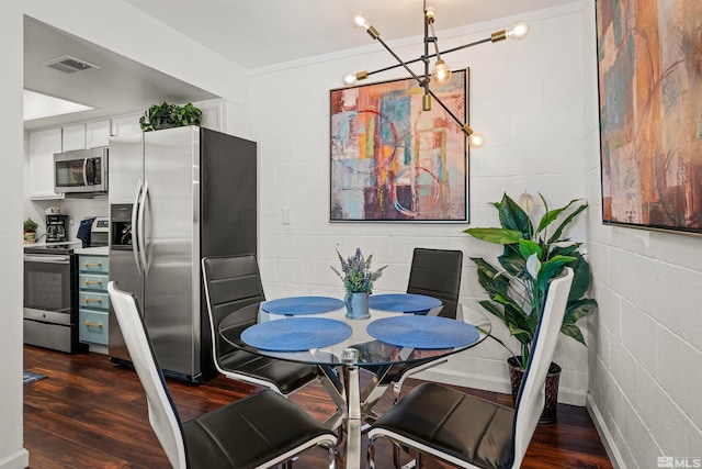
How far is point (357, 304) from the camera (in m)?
1.837
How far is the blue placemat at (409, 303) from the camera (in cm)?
210.7
